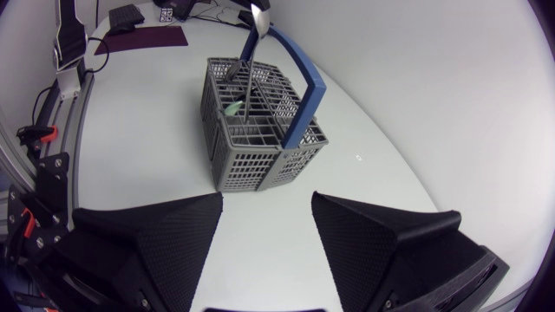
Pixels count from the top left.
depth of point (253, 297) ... 8.1 inches
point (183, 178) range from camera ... 11.4 inches
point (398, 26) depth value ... 19.9 inches
